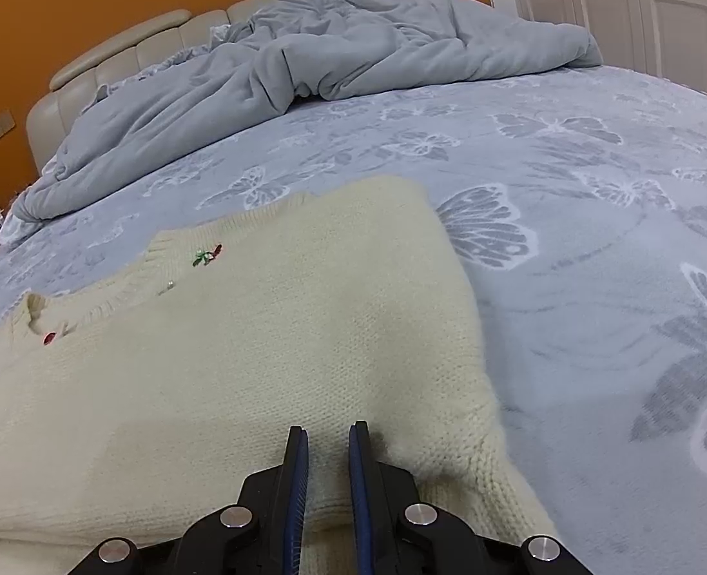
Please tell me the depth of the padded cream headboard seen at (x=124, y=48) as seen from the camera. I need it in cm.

Close to 116.6 cm.

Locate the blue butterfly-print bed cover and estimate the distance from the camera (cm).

(x=652, y=245), 20.0 cm

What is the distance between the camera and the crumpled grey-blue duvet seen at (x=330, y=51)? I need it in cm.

Around 65.6 cm.

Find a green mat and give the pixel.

This image doesn't seem to have a green mat in it.

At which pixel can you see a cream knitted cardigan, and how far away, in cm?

(x=214, y=374), 14.8 cm

